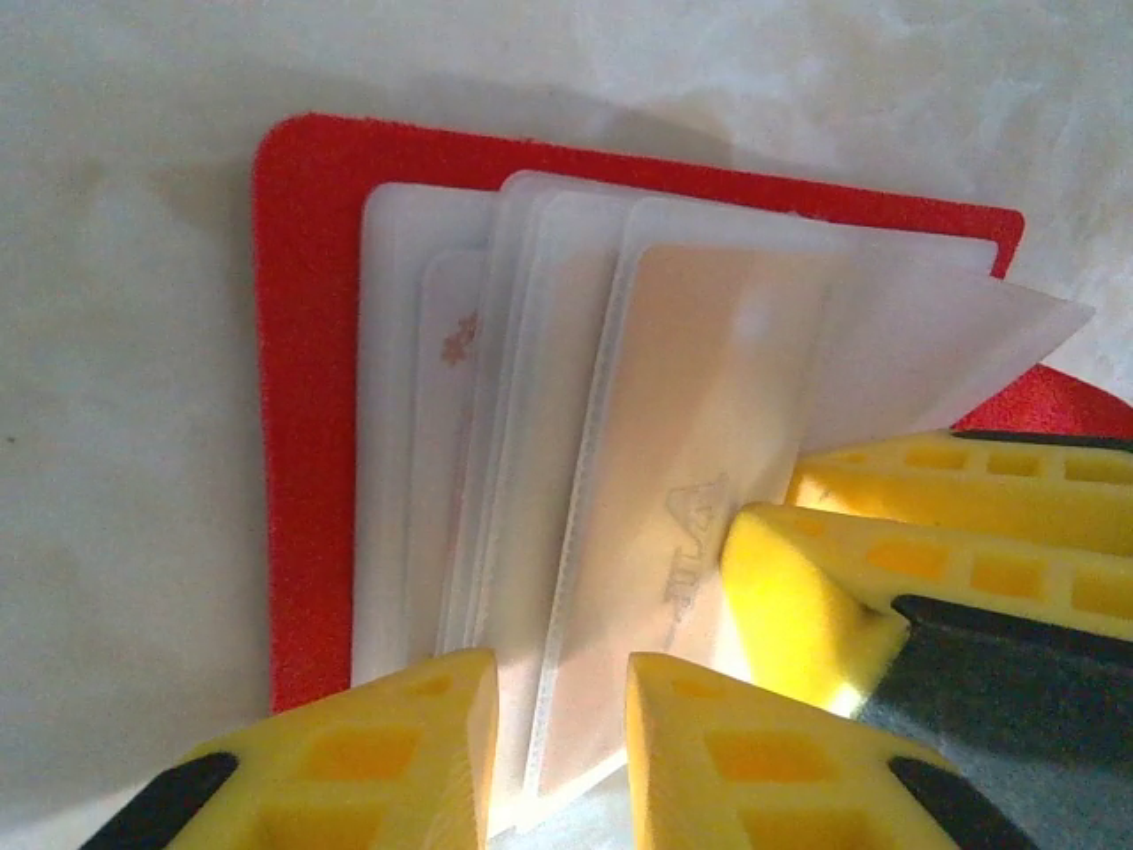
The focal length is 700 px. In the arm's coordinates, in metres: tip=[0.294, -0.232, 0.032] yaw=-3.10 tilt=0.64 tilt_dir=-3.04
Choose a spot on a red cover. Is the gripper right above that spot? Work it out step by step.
Red cover: at (310, 408)
Where the gripper would land: (537, 661)
Gap right in the picture ≈ -0.023 m
Gap up in the picture ≈ 0.041 m
Picture right, in the arm's axes = (cos(yaw), sin(yaw)) = (cos(-3.10), sin(-3.10)) = (-0.999, -0.042)
Picture up, in the arm's axes = (-sin(yaw), cos(yaw)) = (0.042, -0.999)
Move = gap right × picture right + gap up × picture up = -0.023 × (-0.999, -0.042) + 0.041 × (0.042, -0.999) = (0.025, -0.040) m
New position = tip + move = (0.294, -0.232) + (0.025, -0.040) = (0.319, -0.272) m
Length of the move = √(0.025² + (-0.040)²) = 0.047 m
Lined up (within 0.02 m)? 0.047 ≥ 0.02, so no
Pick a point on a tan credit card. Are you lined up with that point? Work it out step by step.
Tan credit card: at (709, 425)
Where the gripper would land: (537, 661)
Gap right in the picture ≈ 0.031 m
Gap up in the picture ≈ 0.028 m
Picture right, in the arm's axes = (cos(yaw), sin(yaw)) = (cos(-3.10), sin(-3.10)) = (-0.999, -0.042)
Picture up, in the arm's axes = (-sin(yaw), cos(yaw)) = (0.042, -0.999)
Move = gap right × picture right + gap up × picture up = 0.031 × (-0.999, -0.042) + 0.028 × (0.042, -0.999) = (-0.030, -0.029) m
New position = tip + move = (0.294, -0.232) + (-0.030, -0.029) = (0.264, -0.261) m
Length of the move = √((-0.030)² + (-0.029)²) = 0.042 m
Lined up (within 0.02 m)? 0.042 ≥ 0.02, so no
